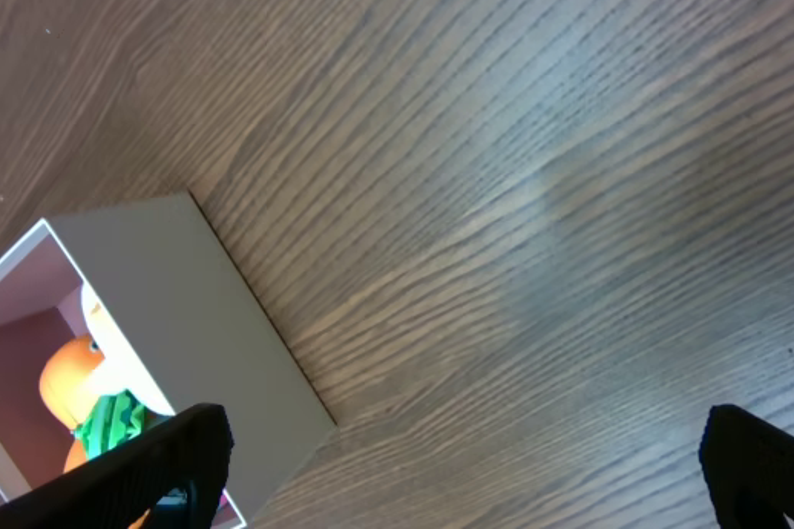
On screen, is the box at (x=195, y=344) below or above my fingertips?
above

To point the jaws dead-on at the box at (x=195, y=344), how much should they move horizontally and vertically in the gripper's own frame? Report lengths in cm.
left by 15.0 cm, down by 9.3 cm

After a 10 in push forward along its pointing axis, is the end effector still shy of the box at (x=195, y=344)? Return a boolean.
false

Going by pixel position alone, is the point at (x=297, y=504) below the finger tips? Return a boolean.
true

